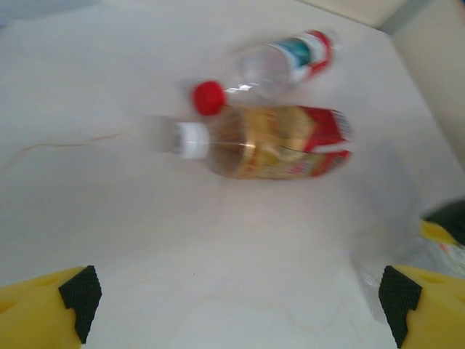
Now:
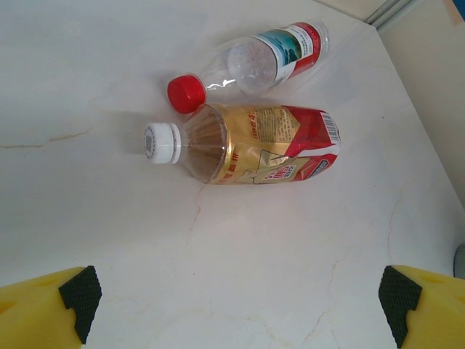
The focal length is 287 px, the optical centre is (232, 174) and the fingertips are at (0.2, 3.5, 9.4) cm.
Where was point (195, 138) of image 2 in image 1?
[218, 136]
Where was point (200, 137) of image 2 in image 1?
[223, 135]
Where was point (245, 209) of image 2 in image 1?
[264, 203]
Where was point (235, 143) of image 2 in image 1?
[254, 140]
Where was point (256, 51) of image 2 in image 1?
[271, 58]
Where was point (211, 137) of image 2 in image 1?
[232, 135]
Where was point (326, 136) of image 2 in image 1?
[338, 132]
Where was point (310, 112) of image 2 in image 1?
[323, 111]
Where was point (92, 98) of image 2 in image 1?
[126, 103]
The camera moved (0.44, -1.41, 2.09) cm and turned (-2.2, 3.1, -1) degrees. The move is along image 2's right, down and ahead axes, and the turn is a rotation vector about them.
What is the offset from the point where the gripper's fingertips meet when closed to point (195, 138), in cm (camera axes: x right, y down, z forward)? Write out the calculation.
In image 1: (218, 136)
Lens distortion: small
Without the rotation = (218, 136) rotated by (2.2, -3.1, 1) degrees = (203, 124)
Disparity in y = 124 − 138 = -14 px
Pixels from centre = 124 − 174 = -50 px
Depth = (focal length × move down − pixels from centre × move ahead) ÷ disparity = (287 × (-1.41) − (-50) × 2.09) ÷ (-14) = (-404.67 − (-104.5)) ÷ (-14) = -300.17 ÷ (-14) = 21.4 cm
Right of the camera = (x − centre x) × depth ÷ focal length = (195 − 232) × 21.4 ÷ 287 = -2.8 cm
Down from the camera = (y − centre y) × depth ÷ focal length = (138 − 174) × 21.4 ÷ 287 = -2.7 cm
Offset = (right, down, depth) − fingertips = (-2.8, -2.7, 21.4) − (0.2, 3.5, 9.4) = (-3.0, -6.2, 12.0) cm
Between the fingers? no
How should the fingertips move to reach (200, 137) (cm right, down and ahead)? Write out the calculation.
In image 1: (223, 135)
Lens distortion: small
Without the rotation = (223, 135) rotated by (2.2, -3.1, 1) degrees = (208, 123)
Disparity in y = 123 − 137 = -14 px
Pixels from centre = 123 − 174 = -51 px
Depth = (focal length × move down − pixels from centre × move ahead) ÷ disparity = (287 × (-1.41) − (-51) × 2.09) ÷ (-14) = (-404.67 − (-106.59)) ÷ (-14) = -298.08 ÷ (-14) = 21.3 cm
Right of the camera = (x − centre x) × depth ÷ focal length = (200 − 232) × 21.3 ÷ 287 = -2.4 cm
Down from the camera = (y − centre y) × depth ÷ focal length = (137 − 174) × 21.3 ÷ 287 = -2.7 cm
Offset = (right, down, depth) − fingertips = (-2.4, -2.7, 21.3) − (0.2, 3.5, 9.4) = (-2.6, -6.2, 11.9) cm
Between the fingers? no
